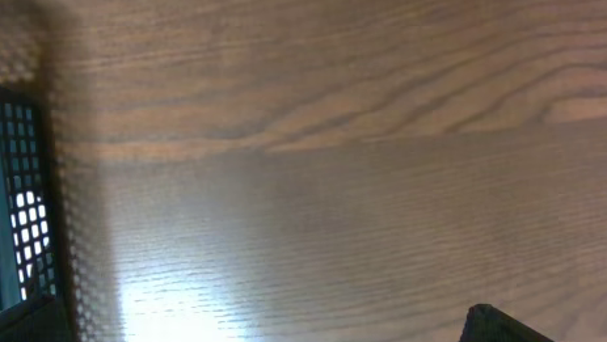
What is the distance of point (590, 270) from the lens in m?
0.371

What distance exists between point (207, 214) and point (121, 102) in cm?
11.2

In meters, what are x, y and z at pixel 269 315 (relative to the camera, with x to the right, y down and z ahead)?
(-0.029, 0.119, 0.348)

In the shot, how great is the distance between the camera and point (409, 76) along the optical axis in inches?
13.64

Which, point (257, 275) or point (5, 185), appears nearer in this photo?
point (5, 185)

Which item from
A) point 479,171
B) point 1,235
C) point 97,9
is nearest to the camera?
point 1,235

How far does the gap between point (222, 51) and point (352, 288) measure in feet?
0.715

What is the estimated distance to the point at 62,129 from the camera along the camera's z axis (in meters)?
0.322

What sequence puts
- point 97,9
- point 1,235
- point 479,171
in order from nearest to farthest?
point 1,235 → point 97,9 → point 479,171

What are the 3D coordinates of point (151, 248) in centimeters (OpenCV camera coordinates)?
(-12.4, 6.3, 33.5)

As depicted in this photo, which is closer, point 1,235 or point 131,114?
point 1,235

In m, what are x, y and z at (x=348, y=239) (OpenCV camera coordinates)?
(0.035, 0.055, 0.350)

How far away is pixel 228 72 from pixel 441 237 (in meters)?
0.217

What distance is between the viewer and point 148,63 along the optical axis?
1.069 ft

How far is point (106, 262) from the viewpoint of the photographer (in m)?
0.332

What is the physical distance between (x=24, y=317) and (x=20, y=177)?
0.240 metres

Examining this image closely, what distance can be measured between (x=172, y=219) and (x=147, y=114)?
8.6 centimetres

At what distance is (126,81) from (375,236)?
9.25 inches

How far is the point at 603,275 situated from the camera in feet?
1.223

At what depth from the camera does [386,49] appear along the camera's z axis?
1.126 ft

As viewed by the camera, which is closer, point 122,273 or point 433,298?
point 122,273

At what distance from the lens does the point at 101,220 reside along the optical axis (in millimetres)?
330

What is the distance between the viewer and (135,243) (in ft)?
1.095
